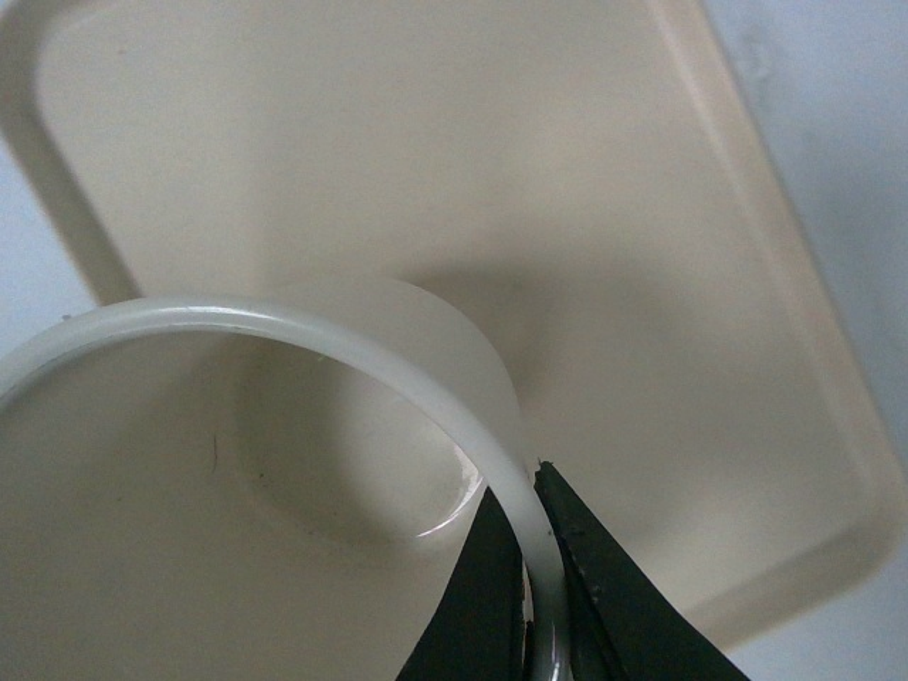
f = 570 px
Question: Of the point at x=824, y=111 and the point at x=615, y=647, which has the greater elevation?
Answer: The point at x=615, y=647 is higher.

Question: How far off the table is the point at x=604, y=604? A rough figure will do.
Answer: It's 133mm up.

